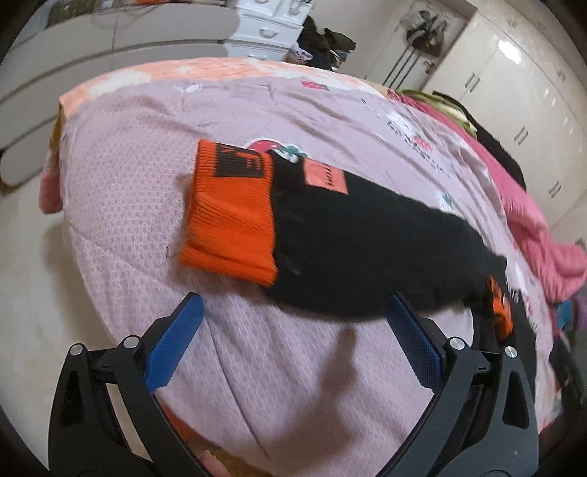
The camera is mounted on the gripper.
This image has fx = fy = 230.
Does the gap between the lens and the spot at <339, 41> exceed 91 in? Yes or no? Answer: No
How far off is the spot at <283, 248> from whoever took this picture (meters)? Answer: 0.126 m
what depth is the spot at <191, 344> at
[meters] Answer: 0.091 m
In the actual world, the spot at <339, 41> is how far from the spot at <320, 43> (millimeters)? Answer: 469 mm
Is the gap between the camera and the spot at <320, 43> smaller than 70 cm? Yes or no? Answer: No
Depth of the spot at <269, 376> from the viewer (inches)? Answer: 3.7 in
